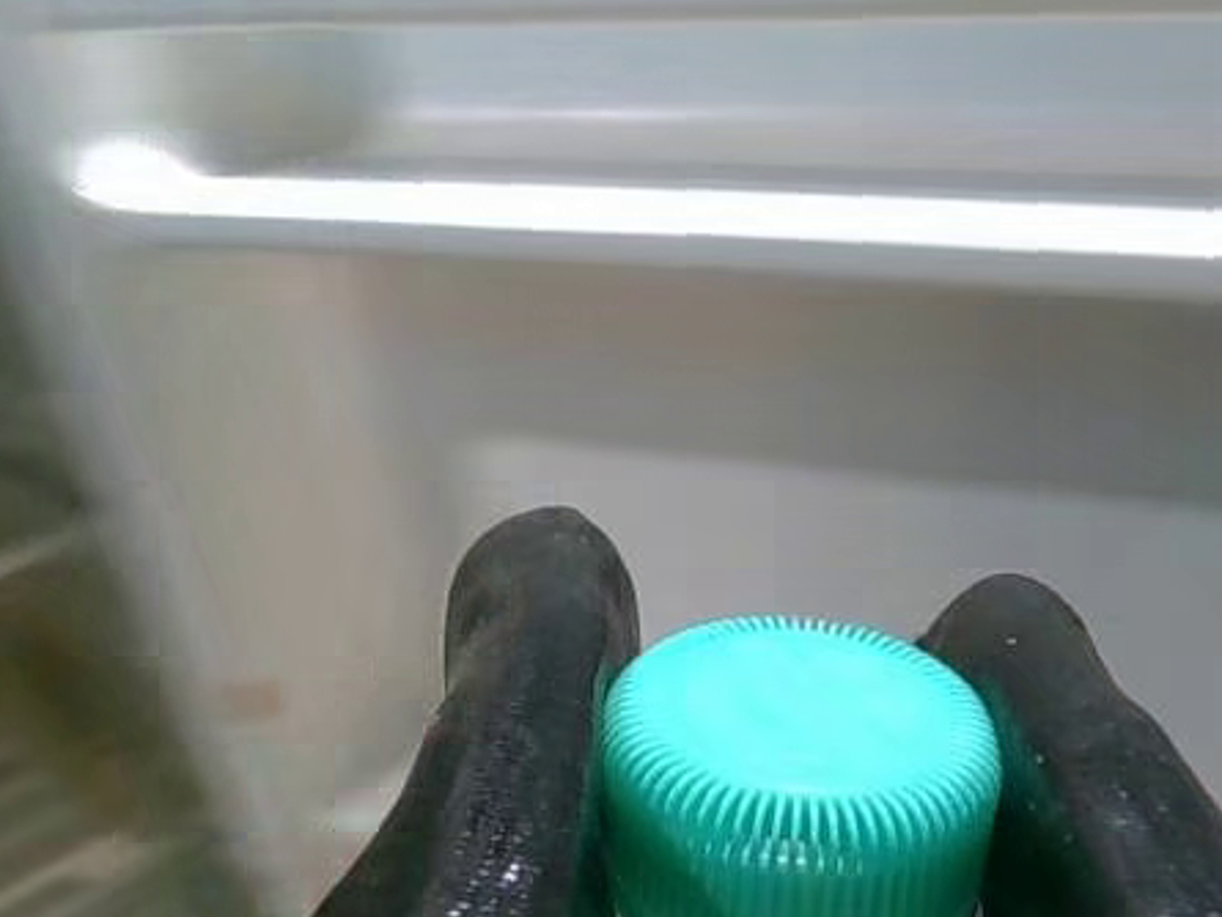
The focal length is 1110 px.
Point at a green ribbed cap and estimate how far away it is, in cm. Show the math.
Pixel: (805, 770)
Endpoints: (608, 815), (989, 815)
Size in the image = 989 - 608 = 381 px
Actual size ≈ 2.5 cm
Distance = focal length × actual size / size in the image = 1110 × 2.5 / 381 = 7.3 cm
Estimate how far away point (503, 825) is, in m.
0.062
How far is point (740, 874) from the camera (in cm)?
6.8
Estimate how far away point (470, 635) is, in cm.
8.4
